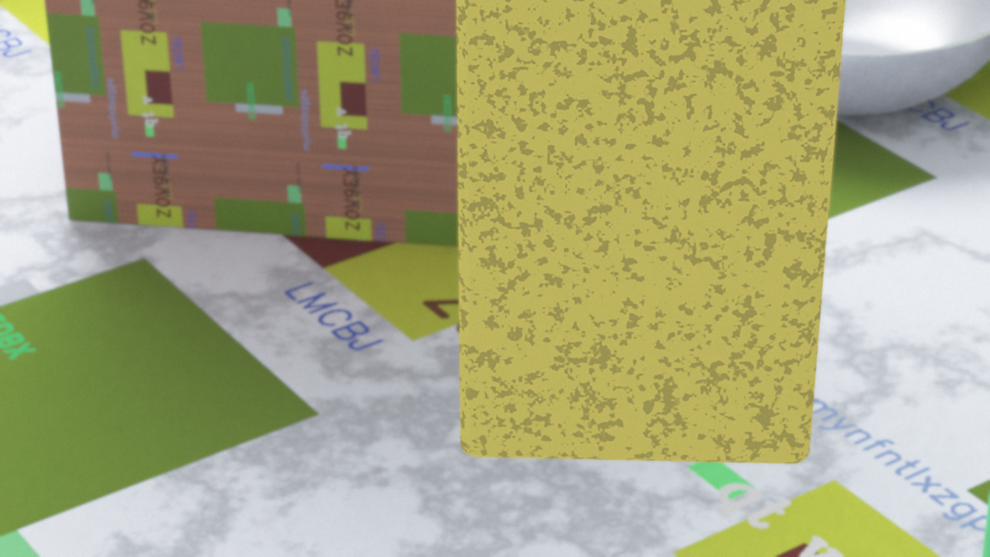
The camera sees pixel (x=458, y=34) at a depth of 18.0 inches.
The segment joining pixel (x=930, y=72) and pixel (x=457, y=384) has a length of 10.3 inches.
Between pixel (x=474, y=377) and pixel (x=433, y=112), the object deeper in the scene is pixel (x=433, y=112).
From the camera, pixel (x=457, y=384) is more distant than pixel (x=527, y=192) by 17.0 inches.
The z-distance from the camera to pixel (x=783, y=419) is 19.6 inches.
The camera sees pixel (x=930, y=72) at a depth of 40.6 inches.
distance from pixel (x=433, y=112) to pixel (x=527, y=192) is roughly 19.2 inches
